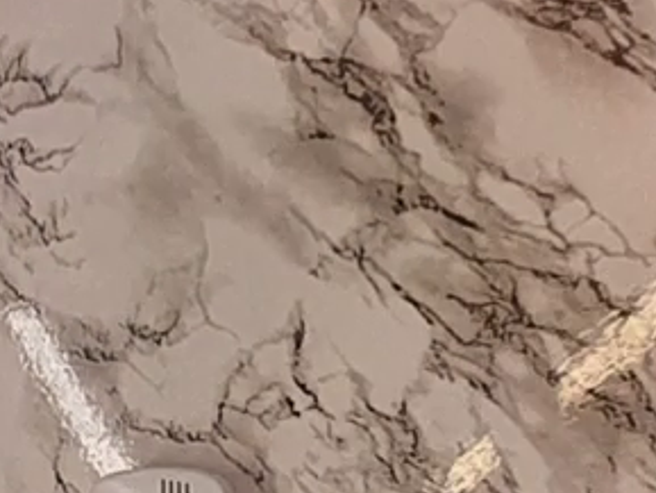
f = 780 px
In camera coordinates, point 377,212 has a depth of 24 cm.
Of point 271,107 and point 582,346, the one in front from the camera's view is point 582,346.
The distance from the camera to point 561,57 is 23 cm.
The range from the camera to point 10,330 is 26 cm.
The camera is separated from point 148,416 by 24 cm.
